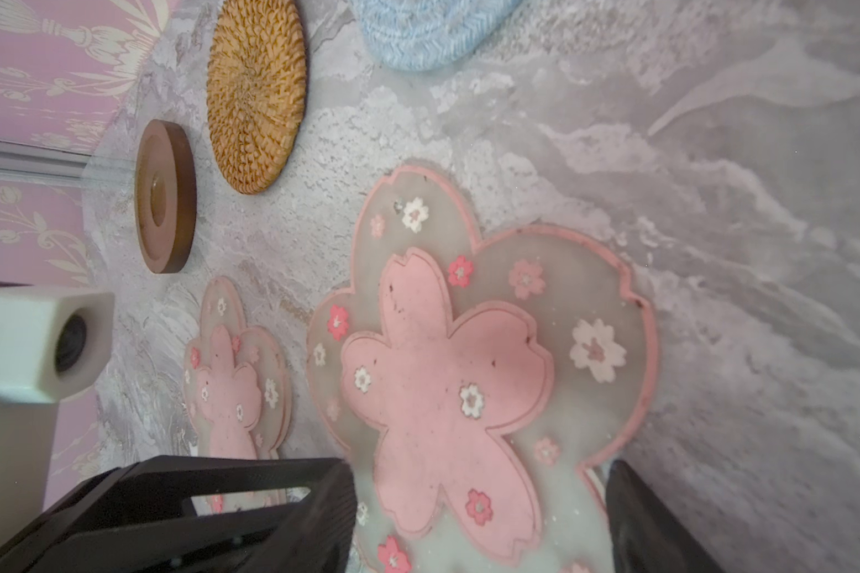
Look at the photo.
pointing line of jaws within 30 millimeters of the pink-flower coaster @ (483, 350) yes
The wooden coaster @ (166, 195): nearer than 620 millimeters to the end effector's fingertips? yes
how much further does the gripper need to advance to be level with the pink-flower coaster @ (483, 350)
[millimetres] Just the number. 33
